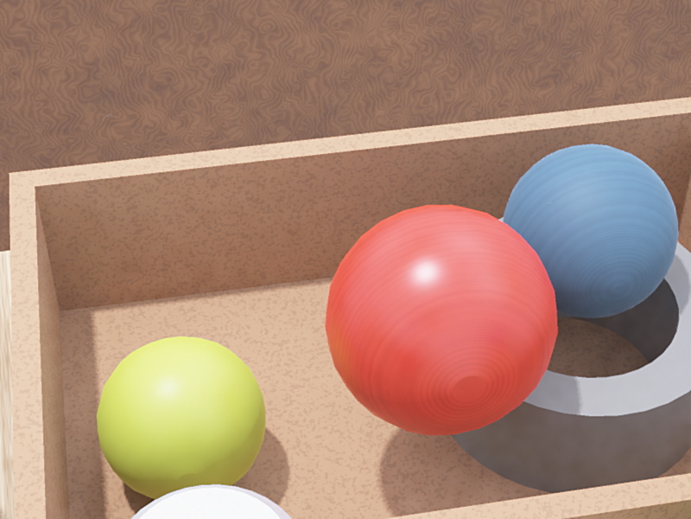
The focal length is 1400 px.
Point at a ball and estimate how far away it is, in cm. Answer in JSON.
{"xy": [596, 227], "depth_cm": 50.6}
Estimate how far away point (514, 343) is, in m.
0.458
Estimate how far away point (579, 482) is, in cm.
53.3
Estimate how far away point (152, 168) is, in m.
0.565
